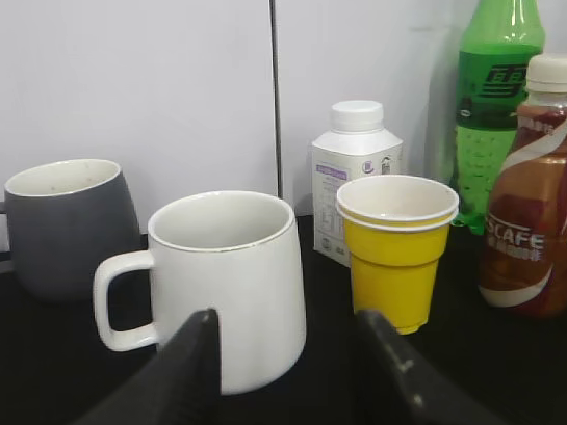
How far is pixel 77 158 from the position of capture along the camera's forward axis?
0.415m

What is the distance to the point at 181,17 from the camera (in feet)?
1.287

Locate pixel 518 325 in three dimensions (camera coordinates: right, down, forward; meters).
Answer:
(0.142, 0.069, 0.316)

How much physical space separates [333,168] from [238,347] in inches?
6.30

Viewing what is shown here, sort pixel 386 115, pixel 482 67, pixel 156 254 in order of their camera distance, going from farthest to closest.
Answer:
pixel 386 115 > pixel 482 67 > pixel 156 254

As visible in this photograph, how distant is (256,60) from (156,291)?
8.93 inches

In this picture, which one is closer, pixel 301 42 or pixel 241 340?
pixel 241 340

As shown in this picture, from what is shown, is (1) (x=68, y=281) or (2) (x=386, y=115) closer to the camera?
(1) (x=68, y=281)

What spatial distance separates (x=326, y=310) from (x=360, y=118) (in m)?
0.136

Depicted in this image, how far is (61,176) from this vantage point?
1.271 feet

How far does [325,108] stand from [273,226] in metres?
0.186

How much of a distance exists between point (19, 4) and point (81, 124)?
93mm

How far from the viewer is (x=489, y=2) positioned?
39.6 centimetres

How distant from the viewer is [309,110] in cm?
44.4

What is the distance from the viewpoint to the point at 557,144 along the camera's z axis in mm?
295

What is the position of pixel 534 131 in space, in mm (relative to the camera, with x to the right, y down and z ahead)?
(144, -47, 299)

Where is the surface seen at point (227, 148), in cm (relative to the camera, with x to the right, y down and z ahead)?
(-4.8, -5.6, 43.8)

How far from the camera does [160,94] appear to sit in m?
0.410

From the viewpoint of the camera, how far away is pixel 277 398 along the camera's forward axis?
0.264m

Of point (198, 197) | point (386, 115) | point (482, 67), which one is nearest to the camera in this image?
point (198, 197)

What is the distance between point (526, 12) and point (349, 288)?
0.809ft

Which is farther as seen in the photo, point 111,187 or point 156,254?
point 111,187

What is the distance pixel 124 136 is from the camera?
41.7 centimetres
